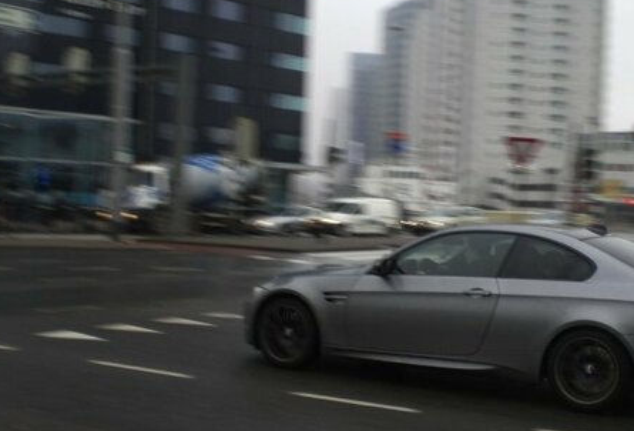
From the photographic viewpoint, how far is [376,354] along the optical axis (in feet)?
24.8

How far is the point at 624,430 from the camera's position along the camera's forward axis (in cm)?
625

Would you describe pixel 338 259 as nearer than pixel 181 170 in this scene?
Yes

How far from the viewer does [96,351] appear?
29.1 feet

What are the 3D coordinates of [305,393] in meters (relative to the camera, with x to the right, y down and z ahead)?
(-0.09, 1.41, 7.18)

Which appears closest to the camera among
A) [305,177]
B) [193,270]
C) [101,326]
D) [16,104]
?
[101,326]

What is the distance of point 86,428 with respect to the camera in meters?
5.93

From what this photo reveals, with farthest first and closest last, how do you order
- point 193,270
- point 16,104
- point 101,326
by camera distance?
point 16,104 → point 193,270 → point 101,326

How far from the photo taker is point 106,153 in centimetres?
3214

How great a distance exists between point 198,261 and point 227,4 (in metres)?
52.2

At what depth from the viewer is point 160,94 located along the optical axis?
67.1 m

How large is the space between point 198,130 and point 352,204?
29925 mm

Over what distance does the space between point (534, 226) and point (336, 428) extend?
8.18 feet

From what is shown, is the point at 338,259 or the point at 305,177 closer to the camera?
the point at 338,259

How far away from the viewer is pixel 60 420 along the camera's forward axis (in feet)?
20.1

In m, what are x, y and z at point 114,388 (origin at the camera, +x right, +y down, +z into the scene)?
(-1.59, 1.36, 7.20)

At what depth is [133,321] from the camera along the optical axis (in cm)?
1103

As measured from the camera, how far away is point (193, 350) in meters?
9.14

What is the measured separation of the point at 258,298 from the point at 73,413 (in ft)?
7.75

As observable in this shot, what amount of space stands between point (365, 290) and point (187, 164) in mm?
29741

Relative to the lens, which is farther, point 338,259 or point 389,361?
point 338,259

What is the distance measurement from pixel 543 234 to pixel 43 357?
4663mm

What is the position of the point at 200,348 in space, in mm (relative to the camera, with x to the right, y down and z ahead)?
(-1183, 1352, 9243)
